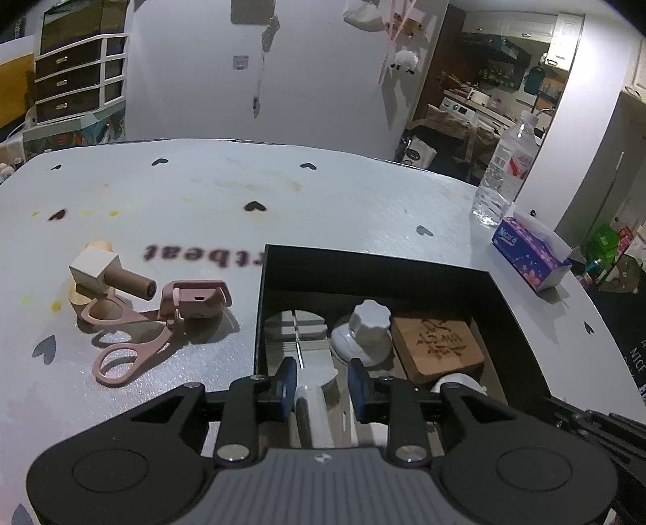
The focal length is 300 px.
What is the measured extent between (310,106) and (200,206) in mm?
867

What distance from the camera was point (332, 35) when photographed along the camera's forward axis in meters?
0.766

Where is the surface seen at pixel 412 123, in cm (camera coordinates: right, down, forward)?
(35.3, -67.0, 100.7)

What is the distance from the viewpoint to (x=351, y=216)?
0.395 meters

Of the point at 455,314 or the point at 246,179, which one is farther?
the point at 246,179

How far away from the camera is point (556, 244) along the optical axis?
13.51 inches

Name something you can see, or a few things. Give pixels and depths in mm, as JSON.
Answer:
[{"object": "wooden stamp", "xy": [109, 277], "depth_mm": 195}, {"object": "black open-topped box", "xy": [497, 297], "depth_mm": 230}, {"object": "grey tool-shaped block", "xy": [297, 343], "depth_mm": 217}, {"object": "white knob", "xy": [370, 329], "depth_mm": 219}, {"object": "carved wooden block", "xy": [438, 345], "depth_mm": 237}]

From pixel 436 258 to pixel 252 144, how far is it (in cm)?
40.6

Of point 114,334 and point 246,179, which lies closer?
point 114,334

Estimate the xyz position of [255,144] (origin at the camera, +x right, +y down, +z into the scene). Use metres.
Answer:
(-0.129, -0.292, 0.524)

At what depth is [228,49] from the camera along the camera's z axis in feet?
2.535

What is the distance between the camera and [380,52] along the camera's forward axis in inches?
31.98

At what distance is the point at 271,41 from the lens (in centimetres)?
77.1

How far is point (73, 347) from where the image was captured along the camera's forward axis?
0.185 m

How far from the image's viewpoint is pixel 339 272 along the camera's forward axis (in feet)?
0.771

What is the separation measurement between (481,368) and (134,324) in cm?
30.1

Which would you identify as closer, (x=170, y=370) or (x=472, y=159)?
(x=170, y=370)

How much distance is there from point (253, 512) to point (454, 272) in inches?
9.65
